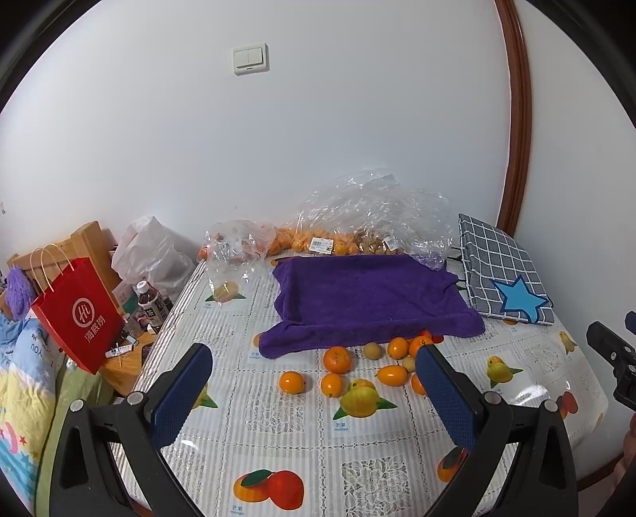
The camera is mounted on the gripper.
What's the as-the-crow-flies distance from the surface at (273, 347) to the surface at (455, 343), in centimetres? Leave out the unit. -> 31
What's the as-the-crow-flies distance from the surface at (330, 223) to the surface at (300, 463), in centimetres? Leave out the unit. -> 54
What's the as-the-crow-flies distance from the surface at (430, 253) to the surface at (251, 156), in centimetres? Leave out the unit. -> 51
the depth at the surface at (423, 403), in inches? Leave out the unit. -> 11
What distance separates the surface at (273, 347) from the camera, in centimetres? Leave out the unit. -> 36
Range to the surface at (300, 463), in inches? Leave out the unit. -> 9
